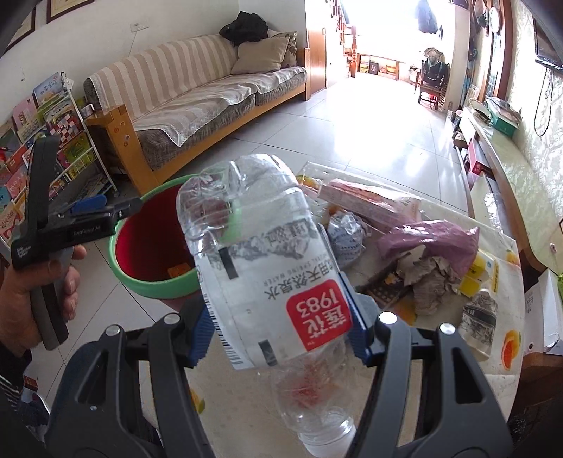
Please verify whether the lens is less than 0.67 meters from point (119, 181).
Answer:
No
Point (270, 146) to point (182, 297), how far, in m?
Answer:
Approximately 1.25 meters
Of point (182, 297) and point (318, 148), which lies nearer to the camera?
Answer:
Point (182, 297)
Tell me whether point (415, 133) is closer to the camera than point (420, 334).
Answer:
No
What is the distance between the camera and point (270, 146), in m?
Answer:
Approximately 1.36 meters
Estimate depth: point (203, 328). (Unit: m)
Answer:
Approximately 0.08 meters
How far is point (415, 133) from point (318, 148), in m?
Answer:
Approximately 0.99 meters
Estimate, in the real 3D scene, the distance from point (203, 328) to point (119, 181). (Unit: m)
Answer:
Approximately 1.71 meters
